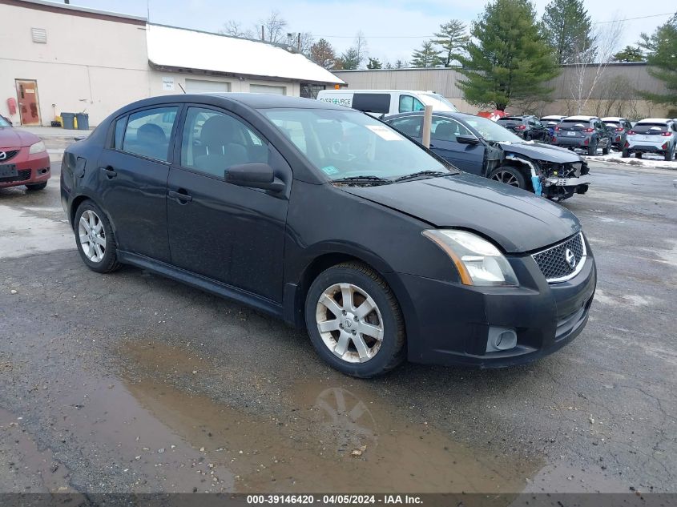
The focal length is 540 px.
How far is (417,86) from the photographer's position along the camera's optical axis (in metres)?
50.4

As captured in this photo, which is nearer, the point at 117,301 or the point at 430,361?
the point at 430,361

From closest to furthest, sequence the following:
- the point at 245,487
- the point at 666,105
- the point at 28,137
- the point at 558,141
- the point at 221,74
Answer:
1. the point at 245,487
2. the point at 28,137
3. the point at 558,141
4. the point at 221,74
5. the point at 666,105

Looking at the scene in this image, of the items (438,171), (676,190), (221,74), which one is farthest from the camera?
(221,74)

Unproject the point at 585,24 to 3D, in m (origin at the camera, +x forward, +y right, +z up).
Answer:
(53.41, 24.35, 22.61)

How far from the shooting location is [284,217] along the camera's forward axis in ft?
11.4

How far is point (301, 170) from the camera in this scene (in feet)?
11.4

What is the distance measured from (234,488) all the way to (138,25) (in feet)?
99.9

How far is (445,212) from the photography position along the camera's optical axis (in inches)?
124

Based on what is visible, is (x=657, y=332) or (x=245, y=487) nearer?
(x=245, y=487)

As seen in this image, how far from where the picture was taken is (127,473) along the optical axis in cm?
248

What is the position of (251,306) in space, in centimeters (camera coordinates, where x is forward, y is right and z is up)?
(378, -61, -37)

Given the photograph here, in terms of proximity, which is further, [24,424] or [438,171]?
[438,171]

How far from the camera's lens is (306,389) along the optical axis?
128 inches

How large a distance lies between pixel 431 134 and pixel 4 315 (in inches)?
300

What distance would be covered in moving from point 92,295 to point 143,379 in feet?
5.33

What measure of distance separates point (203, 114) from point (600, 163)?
19337 millimetres

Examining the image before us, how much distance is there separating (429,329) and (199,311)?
2.11 metres

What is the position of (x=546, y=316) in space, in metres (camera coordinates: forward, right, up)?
(2.98, 1.14, -0.35)

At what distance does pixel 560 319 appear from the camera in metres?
3.10

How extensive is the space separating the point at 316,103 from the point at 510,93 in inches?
1645

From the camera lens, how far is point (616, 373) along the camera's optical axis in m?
3.56

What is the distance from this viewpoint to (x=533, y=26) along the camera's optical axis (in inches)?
1618
